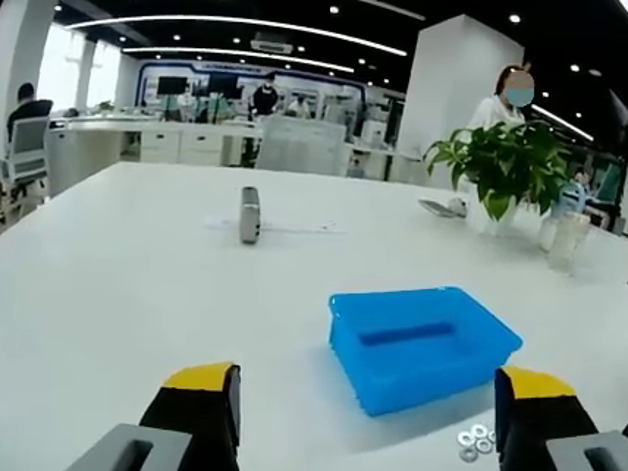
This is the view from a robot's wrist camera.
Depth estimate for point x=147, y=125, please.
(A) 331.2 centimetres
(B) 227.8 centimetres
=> (B) 227.8 centimetres
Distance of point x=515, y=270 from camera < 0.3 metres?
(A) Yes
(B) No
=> (B) No
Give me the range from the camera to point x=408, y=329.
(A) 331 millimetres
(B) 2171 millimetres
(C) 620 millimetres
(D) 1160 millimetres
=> (A) 331 millimetres
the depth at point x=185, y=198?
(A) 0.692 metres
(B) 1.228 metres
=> (A) 0.692 metres
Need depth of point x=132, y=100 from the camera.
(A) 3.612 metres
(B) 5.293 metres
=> (B) 5.293 metres
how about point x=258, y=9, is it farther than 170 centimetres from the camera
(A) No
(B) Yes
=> (B) Yes
